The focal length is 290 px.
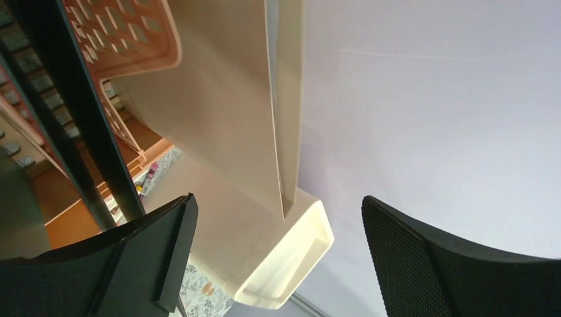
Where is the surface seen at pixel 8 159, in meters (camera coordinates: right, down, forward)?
(-0.311, -0.002, 0.320)

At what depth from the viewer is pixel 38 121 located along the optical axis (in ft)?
0.295

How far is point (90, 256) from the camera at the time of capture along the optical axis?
6.7 centimetres

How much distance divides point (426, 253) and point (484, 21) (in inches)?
12.94

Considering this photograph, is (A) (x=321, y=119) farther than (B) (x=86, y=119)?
Yes

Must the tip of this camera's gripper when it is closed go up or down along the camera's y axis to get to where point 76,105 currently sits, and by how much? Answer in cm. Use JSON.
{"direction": "up", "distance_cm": 3.8}

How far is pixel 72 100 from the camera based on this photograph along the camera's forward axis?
98 millimetres

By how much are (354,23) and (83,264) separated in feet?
1.341

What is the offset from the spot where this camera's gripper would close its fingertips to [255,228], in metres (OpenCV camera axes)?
(-0.039, 0.084, 0.288)

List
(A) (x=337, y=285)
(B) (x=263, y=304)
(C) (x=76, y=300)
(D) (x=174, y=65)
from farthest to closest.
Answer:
(A) (x=337, y=285) → (B) (x=263, y=304) → (D) (x=174, y=65) → (C) (x=76, y=300)

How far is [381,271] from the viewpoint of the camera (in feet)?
0.386

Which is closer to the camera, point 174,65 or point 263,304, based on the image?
point 174,65

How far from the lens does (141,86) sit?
0.318 metres

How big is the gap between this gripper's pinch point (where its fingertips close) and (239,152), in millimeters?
115

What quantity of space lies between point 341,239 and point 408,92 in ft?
1.399

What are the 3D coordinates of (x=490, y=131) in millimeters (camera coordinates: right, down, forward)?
(262, -39, 354)

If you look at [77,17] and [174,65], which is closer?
[174,65]

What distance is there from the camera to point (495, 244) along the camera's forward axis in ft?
1.454

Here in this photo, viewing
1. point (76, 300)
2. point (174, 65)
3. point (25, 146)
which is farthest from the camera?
point (25, 146)

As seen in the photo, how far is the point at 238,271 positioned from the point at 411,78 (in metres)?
0.359

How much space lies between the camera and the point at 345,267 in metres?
0.769

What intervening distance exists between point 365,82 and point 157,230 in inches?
15.36

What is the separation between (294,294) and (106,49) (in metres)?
1.074

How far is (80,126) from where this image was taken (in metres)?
0.105

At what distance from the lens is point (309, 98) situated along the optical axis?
507 millimetres

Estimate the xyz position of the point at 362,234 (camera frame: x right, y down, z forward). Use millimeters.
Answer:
(182, 166, 642)

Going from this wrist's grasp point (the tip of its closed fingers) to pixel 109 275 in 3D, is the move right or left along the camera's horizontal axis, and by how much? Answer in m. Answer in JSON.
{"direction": "left", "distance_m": 0.043}
